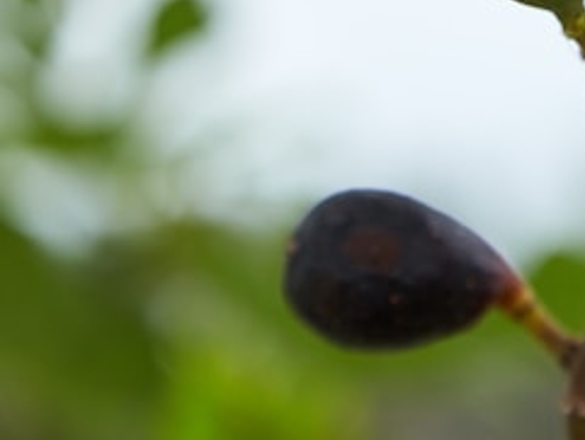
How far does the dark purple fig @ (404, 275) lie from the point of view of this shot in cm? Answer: roughly 70.5cm
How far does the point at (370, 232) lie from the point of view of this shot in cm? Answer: roughly 70.5cm
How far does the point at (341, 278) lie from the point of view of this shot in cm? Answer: roughly 70.5cm
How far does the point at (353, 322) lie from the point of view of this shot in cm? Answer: roughly 70.9cm
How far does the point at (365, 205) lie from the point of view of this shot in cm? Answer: roughly 70.5cm
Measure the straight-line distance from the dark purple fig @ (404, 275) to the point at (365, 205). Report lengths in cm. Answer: roughly 1.7cm
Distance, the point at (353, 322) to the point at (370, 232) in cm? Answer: roughly 2.0cm
